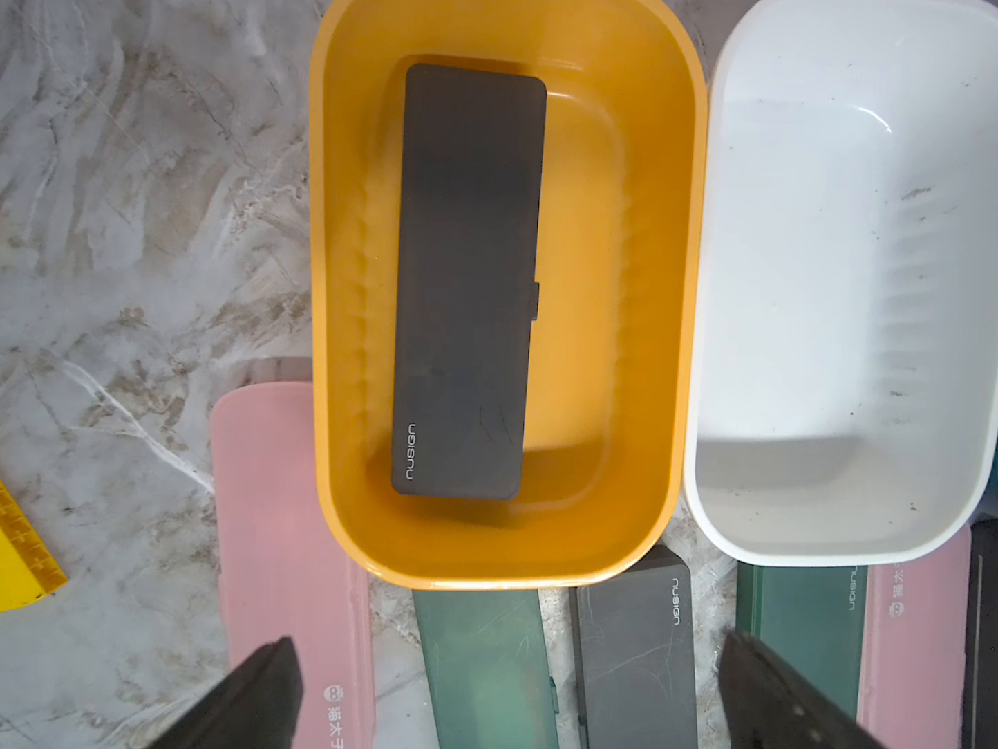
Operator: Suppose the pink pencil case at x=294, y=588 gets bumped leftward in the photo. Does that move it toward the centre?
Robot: No
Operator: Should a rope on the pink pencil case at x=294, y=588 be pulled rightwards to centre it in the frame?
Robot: Yes
